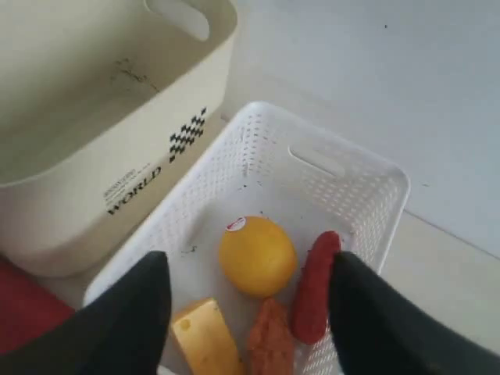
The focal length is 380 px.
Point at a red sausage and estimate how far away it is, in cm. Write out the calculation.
Position in the image: (315, 285)
Edges: (304, 343), (323, 233)
Span in pixels = √((323 − 304)² + (343 − 233)²) = 112 px
Real span ≈ 8.8 cm
Distance from the camera = focal length × real span ÷ span in pixels = 380 × 8.8 ÷ 112 = 29.9 cm
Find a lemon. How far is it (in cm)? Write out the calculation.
Position in the image: (256, 255)
Edges: (233, 223), (280, 288)
Span in pixels = √((280 − 233)² + (288 − 223)²) = 80 px
Real span ≈ 6.0 cm
Distance from the camera = focal length × real span ÷ span in pixels = 380 × 6.0 ÷ 80 = 28.5 cm
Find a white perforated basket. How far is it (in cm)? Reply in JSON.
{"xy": [351, 180], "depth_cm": 32.8}
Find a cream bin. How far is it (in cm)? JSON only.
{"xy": [94, 117], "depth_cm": 40.2}
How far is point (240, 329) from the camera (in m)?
0.30
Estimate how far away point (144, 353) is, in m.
0.09
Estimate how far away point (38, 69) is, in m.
0.36
